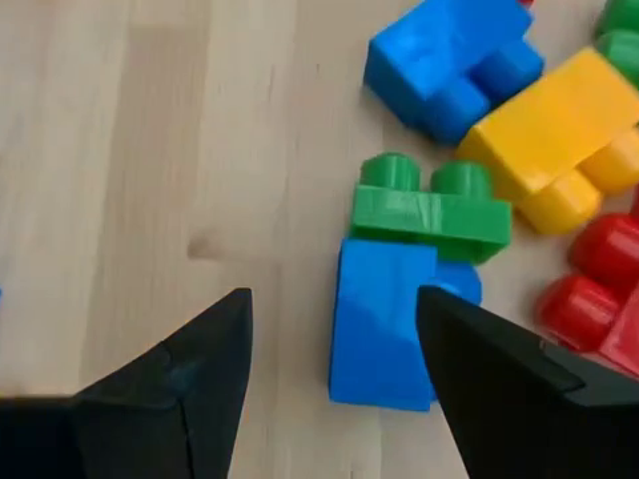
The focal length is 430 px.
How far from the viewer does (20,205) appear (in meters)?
0.214

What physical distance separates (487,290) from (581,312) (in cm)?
3.7

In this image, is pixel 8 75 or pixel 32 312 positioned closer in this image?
pixel 32 312

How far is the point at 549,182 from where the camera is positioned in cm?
18.2

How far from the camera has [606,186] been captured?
195mm

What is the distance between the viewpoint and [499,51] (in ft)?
0.640

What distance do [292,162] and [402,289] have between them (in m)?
0.087

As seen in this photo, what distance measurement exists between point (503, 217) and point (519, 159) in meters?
0.027

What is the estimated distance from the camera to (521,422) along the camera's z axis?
6.6 centimetres

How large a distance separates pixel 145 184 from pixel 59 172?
48mm

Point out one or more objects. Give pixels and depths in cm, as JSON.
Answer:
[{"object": "blue brick", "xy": [382, 326], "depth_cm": 16.6}]

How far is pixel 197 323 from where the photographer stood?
8.3cm

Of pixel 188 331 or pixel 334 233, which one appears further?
pixel 334 233

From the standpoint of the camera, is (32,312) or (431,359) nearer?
(431,359)

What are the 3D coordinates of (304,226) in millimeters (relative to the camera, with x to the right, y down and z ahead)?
(-8, -6, 210)

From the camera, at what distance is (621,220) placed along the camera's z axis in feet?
0.610

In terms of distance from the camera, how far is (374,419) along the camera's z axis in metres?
0.193

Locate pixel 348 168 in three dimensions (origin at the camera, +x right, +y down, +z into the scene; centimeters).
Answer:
(1.4, -3.5, 21.6)
